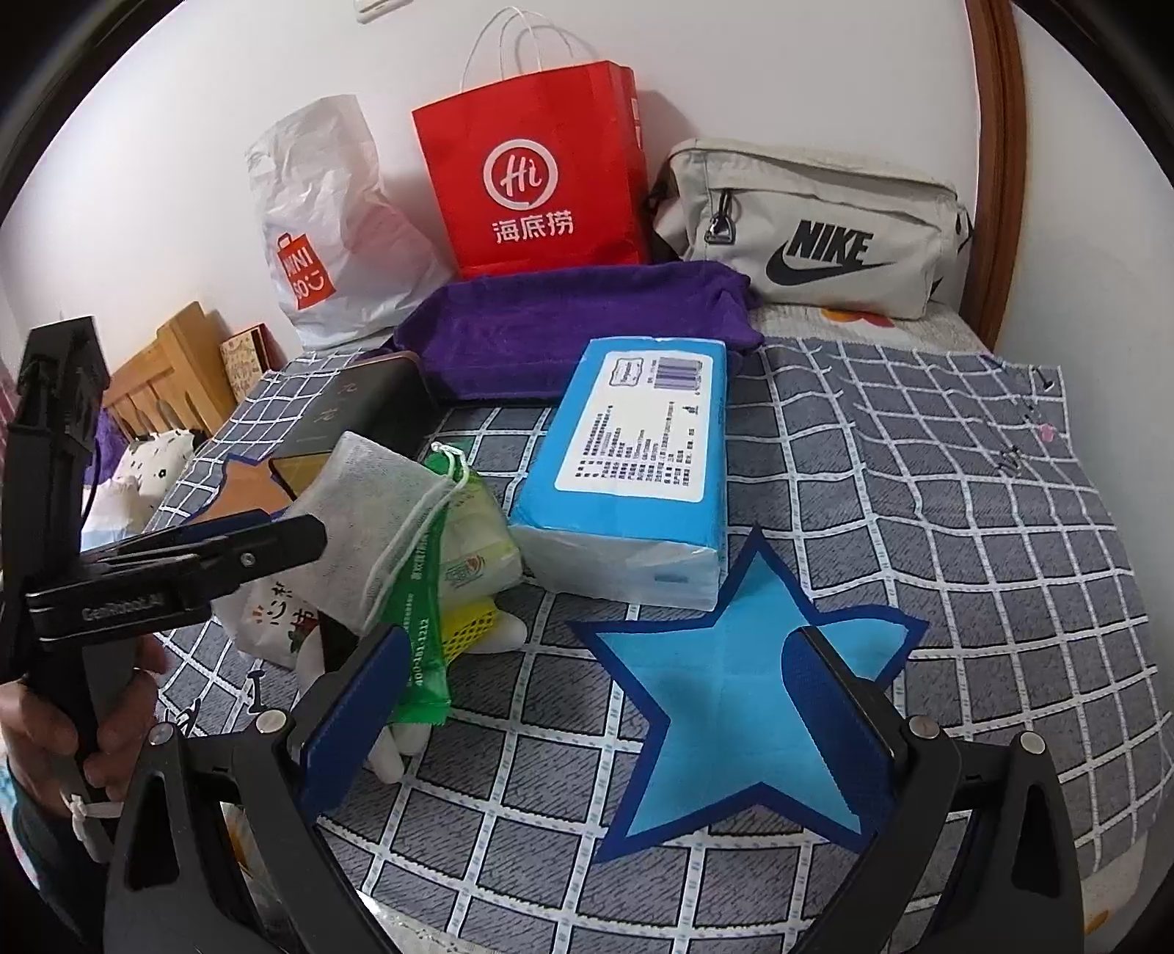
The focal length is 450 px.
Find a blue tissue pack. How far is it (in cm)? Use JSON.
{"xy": [617, 514], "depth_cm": 18.3}
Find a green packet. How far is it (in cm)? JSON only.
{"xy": [413, 604], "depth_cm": 15.5}
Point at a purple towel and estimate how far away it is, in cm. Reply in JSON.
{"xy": [486, 339], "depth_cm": 42.8}
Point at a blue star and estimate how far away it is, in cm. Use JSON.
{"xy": [727, 743], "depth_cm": 15.8}
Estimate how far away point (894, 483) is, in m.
0.229
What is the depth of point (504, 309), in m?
0.470
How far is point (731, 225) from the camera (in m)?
0.385
